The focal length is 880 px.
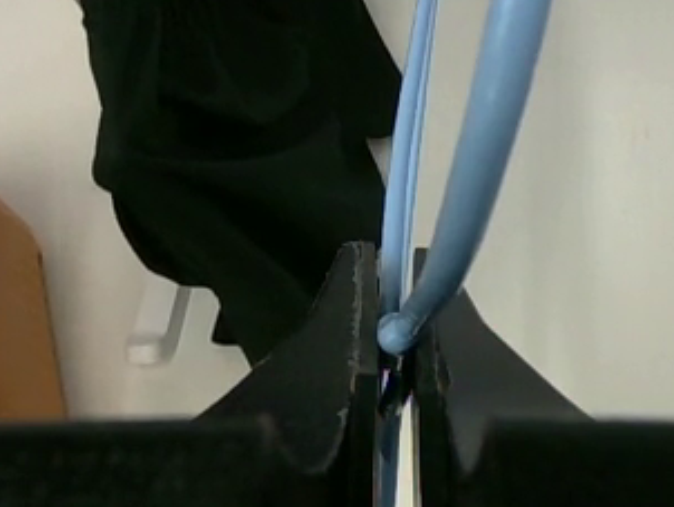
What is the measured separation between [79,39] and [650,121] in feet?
1.84

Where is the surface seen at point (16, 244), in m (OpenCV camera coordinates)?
(-0.246, -0.009, 0.698)

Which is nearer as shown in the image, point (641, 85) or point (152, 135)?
point (152, 135)

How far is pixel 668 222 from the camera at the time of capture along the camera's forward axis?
0.60 meters

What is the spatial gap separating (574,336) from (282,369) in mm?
526

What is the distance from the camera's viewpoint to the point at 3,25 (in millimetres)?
925

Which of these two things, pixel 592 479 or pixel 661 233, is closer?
pixel 592 479

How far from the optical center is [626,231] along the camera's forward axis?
0.61 m

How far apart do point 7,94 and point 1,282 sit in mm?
305

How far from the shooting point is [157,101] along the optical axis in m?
0.40

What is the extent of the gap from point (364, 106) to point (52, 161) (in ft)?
1.06

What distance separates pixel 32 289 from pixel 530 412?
664 mm

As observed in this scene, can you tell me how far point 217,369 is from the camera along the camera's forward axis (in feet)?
2.18

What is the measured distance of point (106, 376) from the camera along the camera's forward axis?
69.1 cm

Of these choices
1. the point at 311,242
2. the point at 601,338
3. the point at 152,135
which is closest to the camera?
the point at 152,135

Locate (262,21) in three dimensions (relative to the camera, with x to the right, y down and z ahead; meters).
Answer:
(-0.041, -0.129, 0.479)

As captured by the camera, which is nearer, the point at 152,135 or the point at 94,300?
the point at 152,135

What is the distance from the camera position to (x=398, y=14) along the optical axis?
2.512 ft

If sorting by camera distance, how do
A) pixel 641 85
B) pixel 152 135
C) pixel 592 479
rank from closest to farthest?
pixel 592 479 < pixel 152 135 < pixel 641 85

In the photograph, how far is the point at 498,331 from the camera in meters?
0.61

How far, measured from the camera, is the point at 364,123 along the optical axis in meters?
0.66

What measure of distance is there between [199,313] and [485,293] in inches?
8.69

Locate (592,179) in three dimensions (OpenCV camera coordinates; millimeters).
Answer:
(191, -55, 637)
